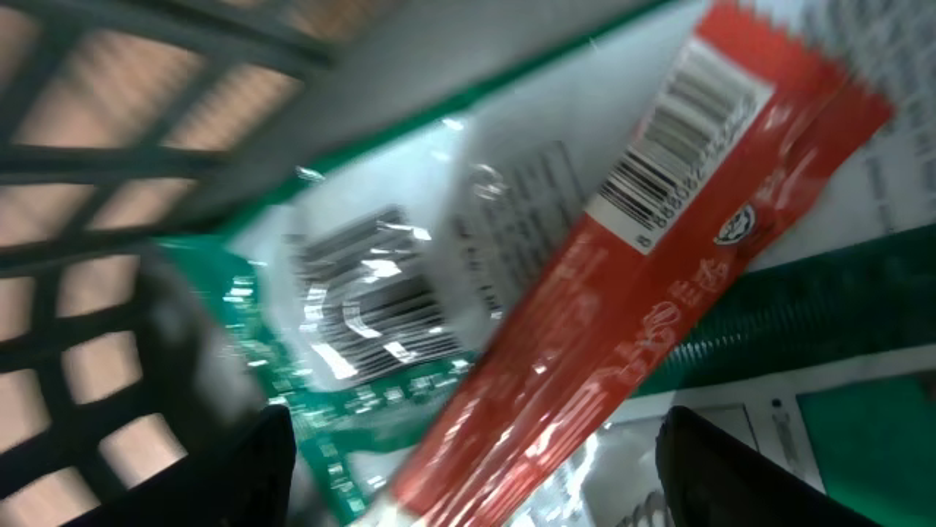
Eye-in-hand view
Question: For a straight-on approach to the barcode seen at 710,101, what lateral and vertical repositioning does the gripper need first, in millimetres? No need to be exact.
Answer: right 41, up 62

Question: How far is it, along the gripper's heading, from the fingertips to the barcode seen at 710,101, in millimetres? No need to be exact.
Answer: 12

